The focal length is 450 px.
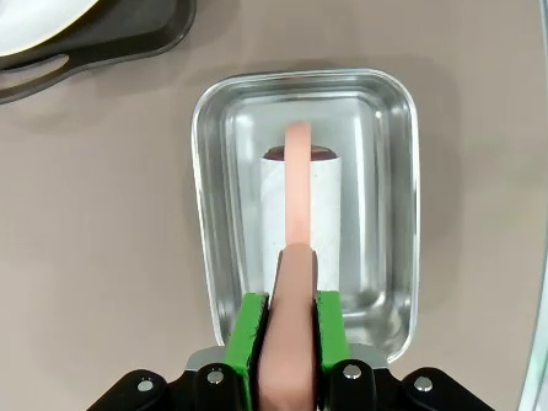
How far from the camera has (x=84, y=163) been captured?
31.2cm

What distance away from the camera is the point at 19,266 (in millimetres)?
337

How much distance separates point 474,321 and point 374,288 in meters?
0.090

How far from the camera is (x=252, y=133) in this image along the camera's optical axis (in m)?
0.295

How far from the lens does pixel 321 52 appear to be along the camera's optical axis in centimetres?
28.2

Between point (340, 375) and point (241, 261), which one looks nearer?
point (340, 375)

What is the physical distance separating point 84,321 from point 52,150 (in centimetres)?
14.3

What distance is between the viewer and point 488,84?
27.8cm

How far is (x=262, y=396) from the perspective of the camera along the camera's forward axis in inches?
4.43

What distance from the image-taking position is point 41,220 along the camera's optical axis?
1.067ft

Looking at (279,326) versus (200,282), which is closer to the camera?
(279,326)

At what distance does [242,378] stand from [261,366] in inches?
0.41

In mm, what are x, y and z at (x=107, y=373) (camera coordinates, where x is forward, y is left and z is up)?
(353, 146, -147)

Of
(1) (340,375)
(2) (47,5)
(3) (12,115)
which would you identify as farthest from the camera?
(3) (12,115)

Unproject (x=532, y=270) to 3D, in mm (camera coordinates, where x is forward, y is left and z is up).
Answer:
(307, -202, -51)

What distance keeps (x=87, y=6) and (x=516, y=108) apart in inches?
12.02

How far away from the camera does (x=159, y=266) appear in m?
0.326

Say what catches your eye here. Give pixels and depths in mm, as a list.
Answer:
- roller (324,212): 220 mm
- pan (205,144): 256 mm
